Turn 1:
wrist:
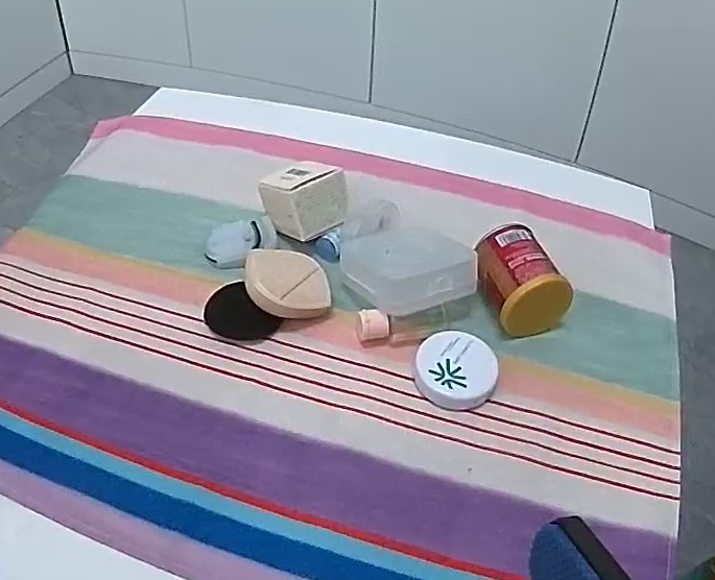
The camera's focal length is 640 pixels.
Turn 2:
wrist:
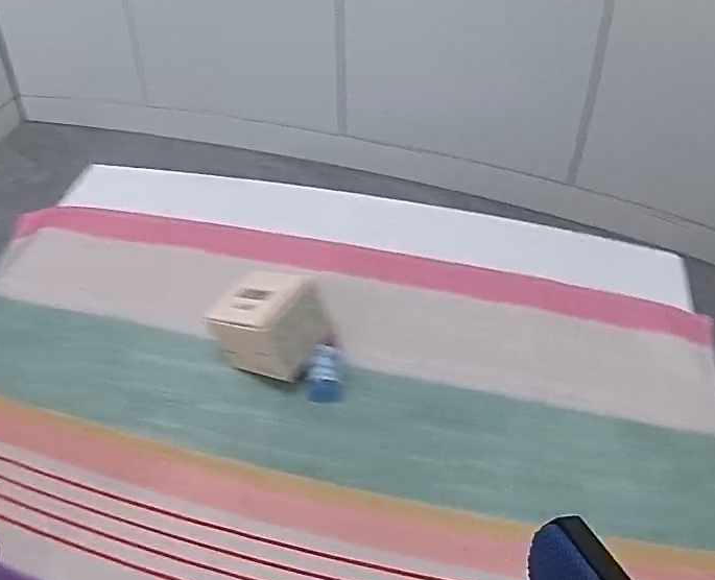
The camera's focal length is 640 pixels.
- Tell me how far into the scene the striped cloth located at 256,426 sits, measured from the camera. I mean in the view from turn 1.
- 392 mm
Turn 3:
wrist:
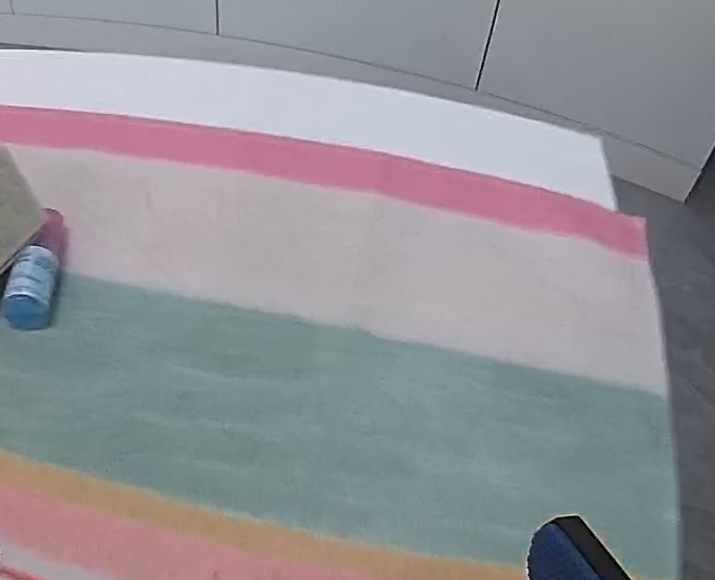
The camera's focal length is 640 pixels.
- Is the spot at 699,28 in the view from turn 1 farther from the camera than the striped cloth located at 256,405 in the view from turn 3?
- yes
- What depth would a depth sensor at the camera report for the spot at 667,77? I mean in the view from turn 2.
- 980 mm
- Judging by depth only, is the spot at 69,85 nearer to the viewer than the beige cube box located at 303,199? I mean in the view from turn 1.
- no
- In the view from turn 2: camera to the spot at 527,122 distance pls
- 1141 mm
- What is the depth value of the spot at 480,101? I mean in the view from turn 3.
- 1074 mm
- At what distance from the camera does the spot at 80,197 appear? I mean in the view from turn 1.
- 540 mm
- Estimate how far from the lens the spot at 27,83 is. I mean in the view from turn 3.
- 344 mm
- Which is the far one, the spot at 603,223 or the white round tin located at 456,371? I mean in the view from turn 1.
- the spot at 603,223
